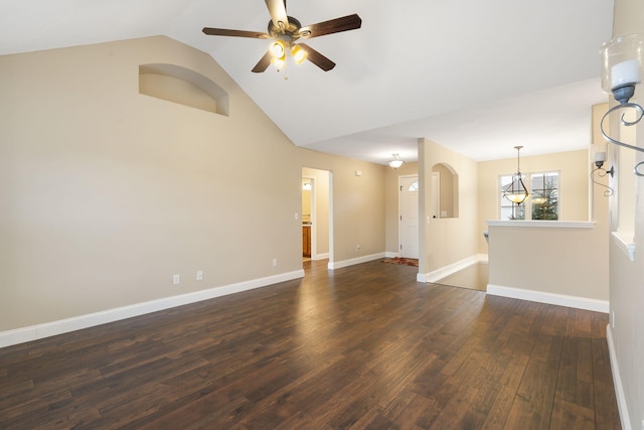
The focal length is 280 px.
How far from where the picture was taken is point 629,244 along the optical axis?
1.51 m

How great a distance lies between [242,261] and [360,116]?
118 inches

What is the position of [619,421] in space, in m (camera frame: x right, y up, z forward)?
(1.81, -1.25, 1.71)

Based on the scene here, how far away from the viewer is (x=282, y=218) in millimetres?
5355

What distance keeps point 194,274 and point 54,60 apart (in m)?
2.92

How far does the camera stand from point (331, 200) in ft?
21.1

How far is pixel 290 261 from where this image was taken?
5484mm

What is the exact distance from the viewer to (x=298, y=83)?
4109 mm

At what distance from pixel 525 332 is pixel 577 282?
1.46 metres

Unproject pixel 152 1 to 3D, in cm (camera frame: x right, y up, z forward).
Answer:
(-172, 216, 286)

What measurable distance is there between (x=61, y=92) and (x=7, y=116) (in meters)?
0.53

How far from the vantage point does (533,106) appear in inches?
143

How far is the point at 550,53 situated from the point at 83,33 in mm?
4700

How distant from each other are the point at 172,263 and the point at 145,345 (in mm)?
1325

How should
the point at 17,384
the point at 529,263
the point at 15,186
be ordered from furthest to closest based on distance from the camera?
1. the point at 529,263
2. the point at 15,186
3. the point at 17,384

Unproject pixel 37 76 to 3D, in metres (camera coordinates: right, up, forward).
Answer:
(-2.95, 1.44, 2.93)

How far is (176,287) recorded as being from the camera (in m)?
3.95

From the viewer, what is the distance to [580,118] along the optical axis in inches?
161

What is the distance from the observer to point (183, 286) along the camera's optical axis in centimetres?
401

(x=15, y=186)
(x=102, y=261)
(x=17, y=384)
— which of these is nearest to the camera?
(x=17, y=384)

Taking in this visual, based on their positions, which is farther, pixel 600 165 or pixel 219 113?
pixel 219 113

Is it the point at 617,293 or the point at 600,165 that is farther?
the point at 600,165

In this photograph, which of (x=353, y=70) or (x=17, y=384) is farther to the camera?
(x=353, y=70)
